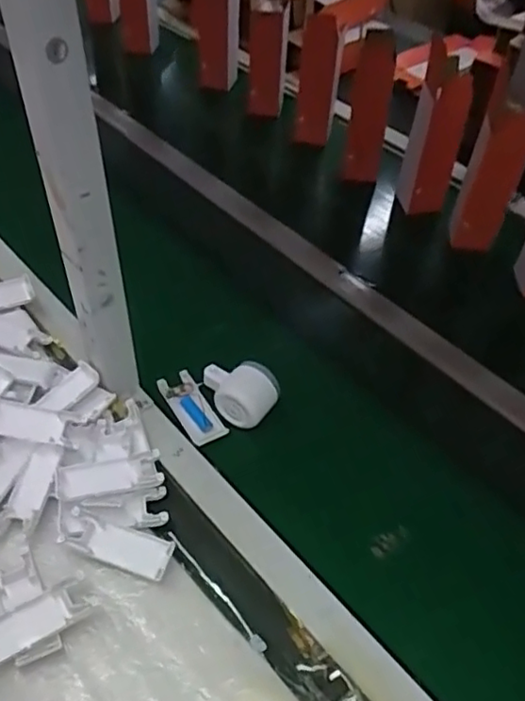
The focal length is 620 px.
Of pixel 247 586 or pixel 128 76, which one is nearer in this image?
pixel 247 586

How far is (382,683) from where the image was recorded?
50.1 centimetres

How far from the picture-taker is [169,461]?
64.8 centimetres

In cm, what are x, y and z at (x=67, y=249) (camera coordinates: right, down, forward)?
(-17.4, -8.9, 55.3)

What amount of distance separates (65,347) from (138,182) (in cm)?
42.4

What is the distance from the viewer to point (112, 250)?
1.870 ft

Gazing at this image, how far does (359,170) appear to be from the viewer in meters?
1.060

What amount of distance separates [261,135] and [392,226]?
1.189 ft

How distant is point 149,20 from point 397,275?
81.1 centimetres

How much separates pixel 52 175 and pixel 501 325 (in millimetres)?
692

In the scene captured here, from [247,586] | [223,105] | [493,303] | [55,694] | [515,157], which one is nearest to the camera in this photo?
[55,694]

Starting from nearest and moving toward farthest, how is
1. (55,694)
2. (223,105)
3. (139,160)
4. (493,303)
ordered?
1. (55,694)
2. (493,303)
3. (139,160)
4. (223,105)

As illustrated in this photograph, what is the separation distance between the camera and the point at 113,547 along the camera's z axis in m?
0.561

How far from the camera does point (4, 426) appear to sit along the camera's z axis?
2.055 ft

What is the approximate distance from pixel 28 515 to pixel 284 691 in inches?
11.23

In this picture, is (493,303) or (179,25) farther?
(179,25)

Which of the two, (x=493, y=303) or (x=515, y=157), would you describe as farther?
(x=493, y=303)

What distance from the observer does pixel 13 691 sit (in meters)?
0.475

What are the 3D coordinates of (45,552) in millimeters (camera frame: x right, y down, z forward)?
(-204, 190, 559)

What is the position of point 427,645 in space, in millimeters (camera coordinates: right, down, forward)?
(155, 278, 572)

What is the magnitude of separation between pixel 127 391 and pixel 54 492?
0.152 m

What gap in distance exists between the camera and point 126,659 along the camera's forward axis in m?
0.493

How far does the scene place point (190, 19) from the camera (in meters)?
1.395
